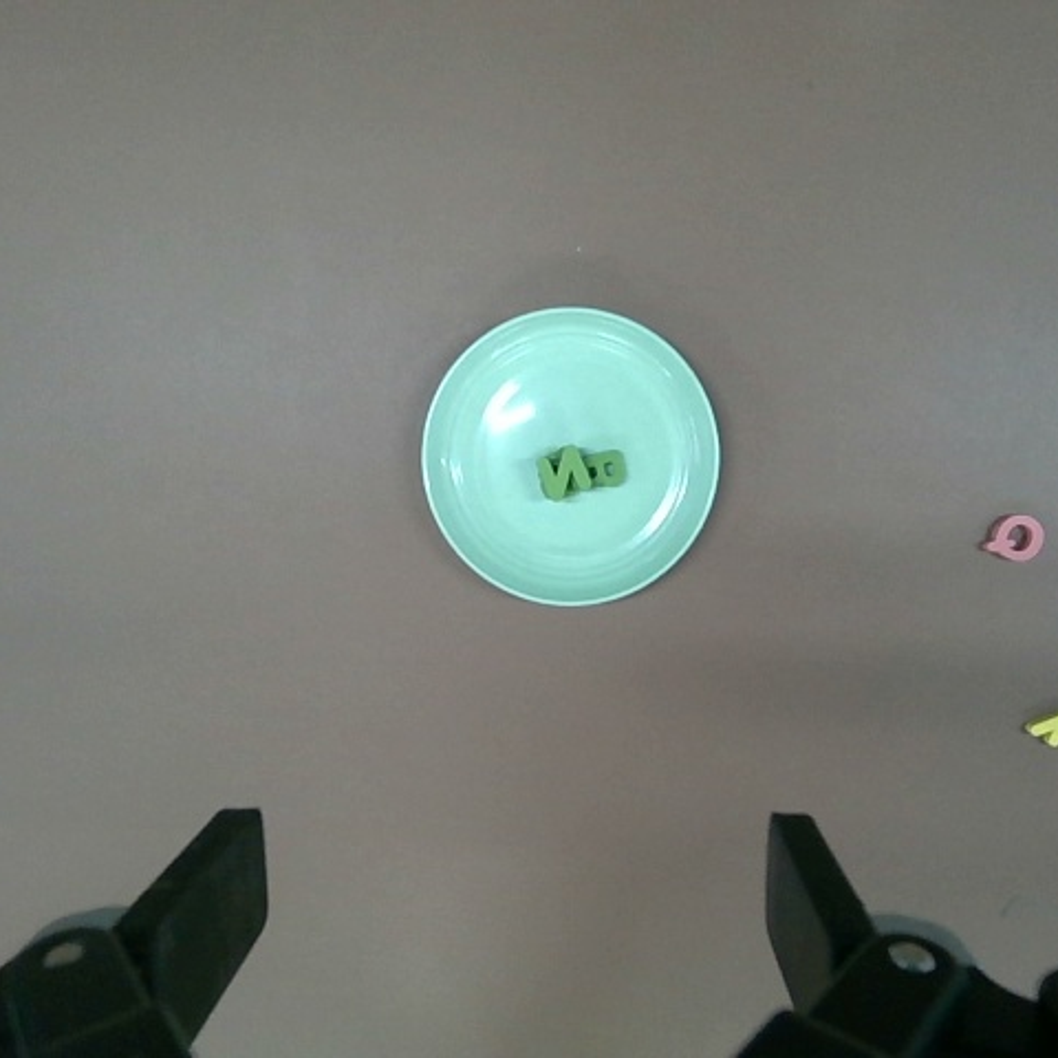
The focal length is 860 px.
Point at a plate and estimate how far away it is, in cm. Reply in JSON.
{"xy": [585, 384], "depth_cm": 59.1}
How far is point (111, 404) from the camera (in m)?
0.604
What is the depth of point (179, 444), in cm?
60.6
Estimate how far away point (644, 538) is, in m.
0.598
